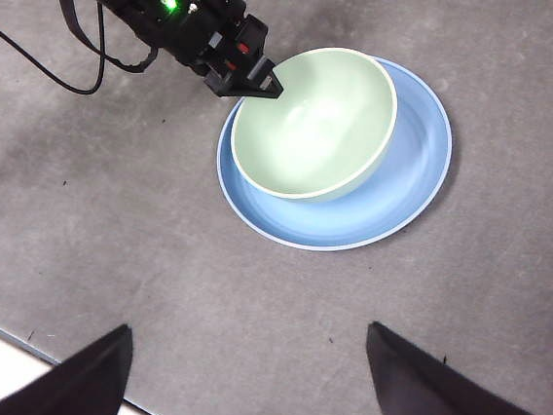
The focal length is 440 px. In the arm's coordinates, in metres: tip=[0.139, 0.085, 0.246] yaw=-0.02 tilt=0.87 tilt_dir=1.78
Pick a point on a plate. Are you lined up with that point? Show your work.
Plate: pixel (417, 186)
Where the gripper would land if lowered vertically: (331, 412)
Offset right in the image ≈ 0.087 m
Offset up in the image ≈ 0.173 m
Image right, in the arm's axes = (cos(yaw), sin(yaw)) = (cos(-0.02), sin(-0.02)) = (1.000, -0.020)
Image up, in the arm's axes = (-sin(yaw), cos(yaw)) = (0.020, 1.000)
Move = offset right * image right + offset up * image up = 0.087 * (1.000, -0.020) + 0.173 * (0.020, 1.000) = (0.090, 0.171) m
Goal = tip + move = (0.139, 0.085) + (0.090, 0.171) = (0.229, 0.256) m
Length of the move = sqrt(0.090^2 + 0.171^2) = 0.193 m
Lined up (within 0.02 m)? 0.193 >= 0.02, so no
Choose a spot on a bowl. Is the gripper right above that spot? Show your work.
Bowl: pixel (313, 123)
Where the gripper would land if lowered vertically: (331, 412)
Offset right in the image ≈ 0.006 m (measured parallel to the ground, though from here the point appears left of the landing spot)
Offset up in the image ≈ 0.249 m
Image right, in the arm's axes = (cos(yaw), sin(yaw)) = (cos(-0.02), sin(-0.02)) = (1.000, -0.020)
Image up, in the arm's axes = (-sin(yaw), cos(yaw)) = (0.020, 1.000)
Move = offset right * image right + offset up * image up = 0.006 * (1.000, -0.020) + 0.249 * (0.020, 1.000) = (0.011, 0.249) m
Goal = tip + move = (0.139, 0.085) + (0.011, 0.249) = (0.150, 0.334) m
Length of the move = sqrt(0.011^2 + 0.249^2) = 0.249 m
Lined up (within 0.02 m)? 0.249 >= 0.02, so no
